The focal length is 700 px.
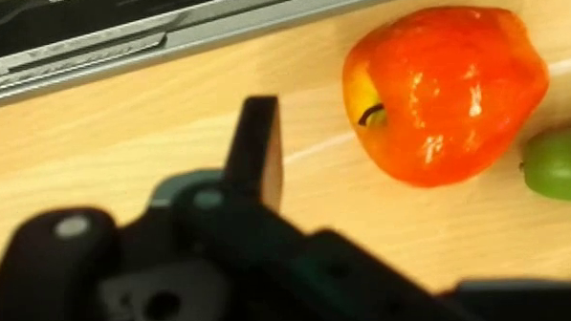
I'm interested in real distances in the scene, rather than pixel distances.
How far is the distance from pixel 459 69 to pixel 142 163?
161 mm

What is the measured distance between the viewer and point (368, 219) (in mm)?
356

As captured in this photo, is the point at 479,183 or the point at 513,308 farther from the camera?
the point at 479,183

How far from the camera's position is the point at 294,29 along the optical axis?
0.32 meters

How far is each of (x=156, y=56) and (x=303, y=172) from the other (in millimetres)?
88

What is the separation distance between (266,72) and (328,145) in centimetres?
4.7

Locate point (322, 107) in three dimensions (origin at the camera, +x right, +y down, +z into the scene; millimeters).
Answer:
(18, -26, 336)

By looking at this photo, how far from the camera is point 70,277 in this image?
0.316 feet

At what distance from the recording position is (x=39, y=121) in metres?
0.34

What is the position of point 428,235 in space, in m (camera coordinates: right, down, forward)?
(0.073, 0.039, 0.359)

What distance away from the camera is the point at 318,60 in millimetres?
328

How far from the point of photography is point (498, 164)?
347 mm

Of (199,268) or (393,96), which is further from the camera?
(393,96)

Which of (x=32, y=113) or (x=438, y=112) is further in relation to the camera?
(x=32, y=113)

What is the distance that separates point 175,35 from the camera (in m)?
0.33

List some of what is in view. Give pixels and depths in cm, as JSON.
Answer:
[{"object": "red apple", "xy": [442, 99], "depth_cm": 26.6}]

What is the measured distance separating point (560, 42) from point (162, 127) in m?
0.20

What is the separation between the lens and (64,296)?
0.305ft
